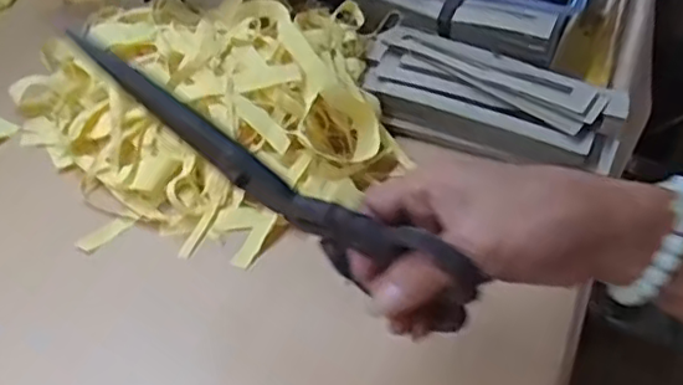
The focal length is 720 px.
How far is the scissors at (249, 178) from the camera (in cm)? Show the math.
Edge pixels: (75, 42), (485, 277)
True size across the view ≈ 21.5 cm
Size in pixels = √((485 - 75)² + (277 - 42)²) = 473 px
Depth = focal length × true size / size in pixels = 720 × 21.5 / 473 = 32.7 cm
